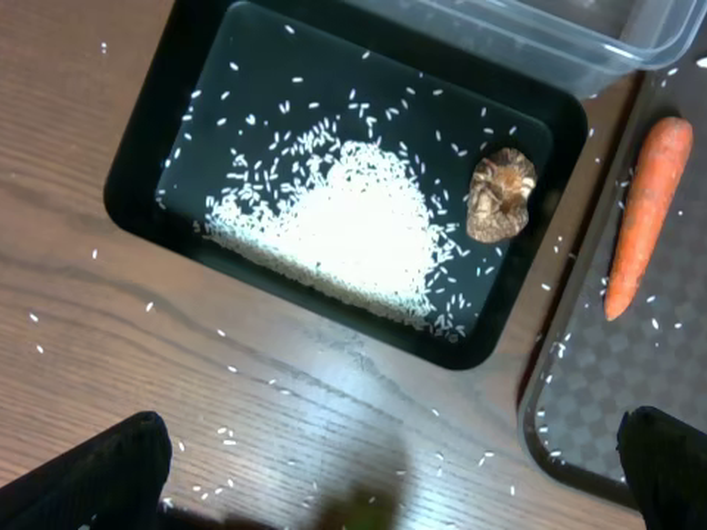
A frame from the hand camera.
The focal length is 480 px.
<question>How wide is the orange carrot where the fingers would close on it in metres?</question>
<answer>0.024</answer>
<question>Can you estimate how long the orange carrot is in metres?</question>
<answer>0.137</answer>
